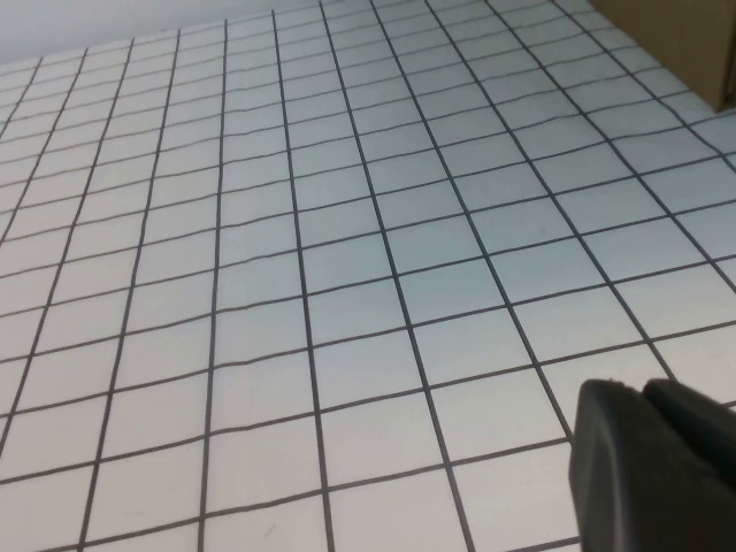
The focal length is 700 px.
Range to the gridded tabletop at (345, 288)?
1. 34.5 cm
2. 15.6 cm
3. 23.2 cm
4. 10.5 cm
1.
distance camera the spot at pixel (248, 259)
1. 37.7 cm
2. 19.4 cm
1.
Need depth of the spot at pixel (403, 235) from the camera.
1. 8.1 cm
2. 17.3 cm
3. 3.8 cm
4. 37.1 cm
4.
Find the depth of the spot at pixel (162, 208).
1. 43.2 cm
2. 145.4 cm
3. 79.3 cm
4. 266.9 cm
1.
Looking at this photo, what's the depth of the spot at pixel (246, 177)?
1. 66.2 cm
2. 98.6 cm
3. 147.0 cm
4. 44.4 cm
4.
How far off is the spot at pixel (485, 414) from whoever took this picture?
1. 59.9 cm
2. 88.7 cm
3. 40.5 cm
4. 27.4 cm
4.
dist the spot at pixel (671, 276) to the gridded tabletop at (345, 288)?
1. 31.2 cm
2. 15.0 cm
2.
